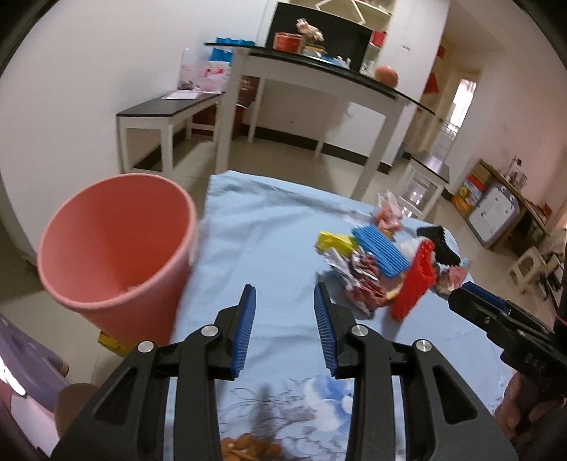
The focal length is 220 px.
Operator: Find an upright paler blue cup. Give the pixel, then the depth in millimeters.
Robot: I can't see the upright paler blue cup here.
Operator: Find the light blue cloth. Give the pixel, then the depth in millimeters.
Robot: (269, 227), 297 mm
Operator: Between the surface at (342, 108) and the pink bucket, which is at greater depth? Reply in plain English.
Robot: The surface at (342, 108) is further.
